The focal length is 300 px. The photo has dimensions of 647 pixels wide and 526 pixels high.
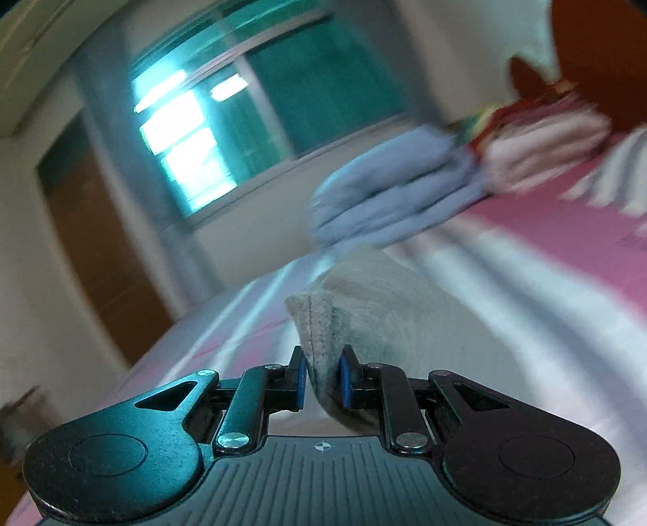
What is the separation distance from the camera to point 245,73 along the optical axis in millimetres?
1563

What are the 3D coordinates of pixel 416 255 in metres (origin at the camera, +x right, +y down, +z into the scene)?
(0.190, -0.017, 0.604)

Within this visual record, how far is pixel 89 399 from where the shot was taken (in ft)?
5.23

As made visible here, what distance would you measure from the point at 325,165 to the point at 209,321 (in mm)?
1083

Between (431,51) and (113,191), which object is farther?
(113,191)

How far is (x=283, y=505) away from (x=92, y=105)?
237.5 cm

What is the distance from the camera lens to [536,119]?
0.63m

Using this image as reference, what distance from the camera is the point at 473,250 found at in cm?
48.6

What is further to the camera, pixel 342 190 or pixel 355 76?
pixel 355 76

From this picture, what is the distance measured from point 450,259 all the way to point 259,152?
1486 millimetres

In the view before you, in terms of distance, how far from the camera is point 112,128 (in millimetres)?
1451

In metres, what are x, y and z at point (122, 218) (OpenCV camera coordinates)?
(-1.350, -0.320, 1.710)

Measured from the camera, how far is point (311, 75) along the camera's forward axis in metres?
1.57

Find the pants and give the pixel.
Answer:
[318,323]

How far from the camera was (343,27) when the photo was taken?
1477 millimetres

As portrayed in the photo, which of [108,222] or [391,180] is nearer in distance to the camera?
[391,180]

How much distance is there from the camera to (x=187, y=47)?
1509 millimetres

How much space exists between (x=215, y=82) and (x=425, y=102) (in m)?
1.27
